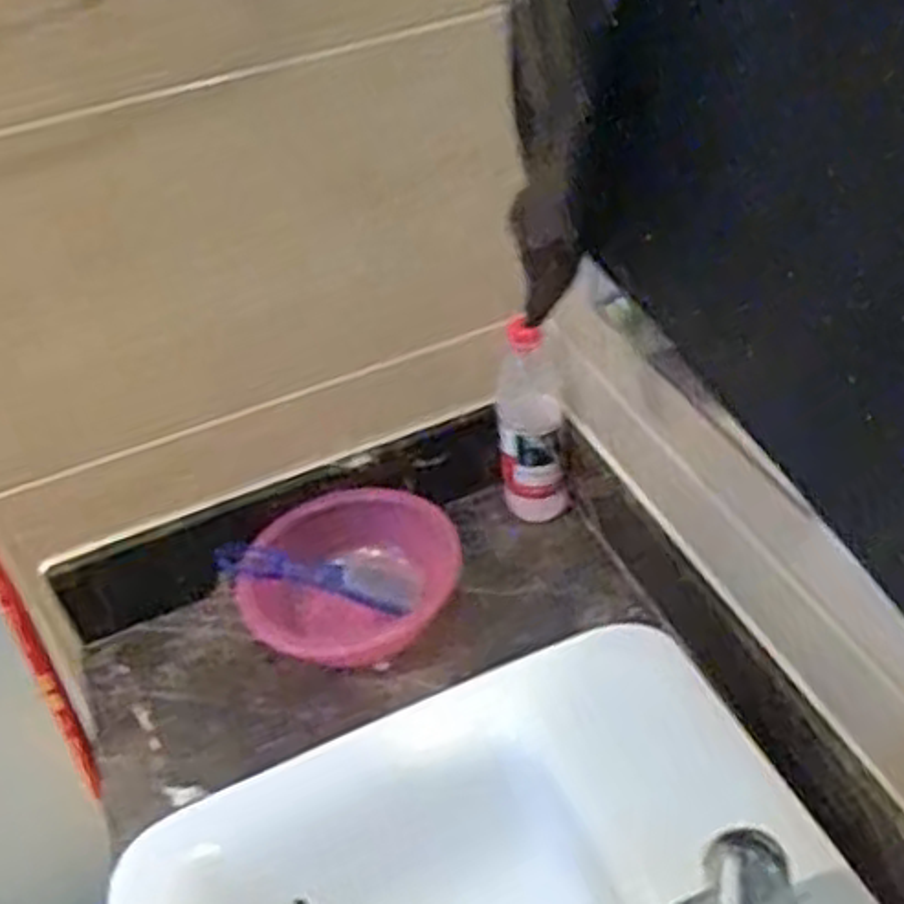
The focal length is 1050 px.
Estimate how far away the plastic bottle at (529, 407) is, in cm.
103.1
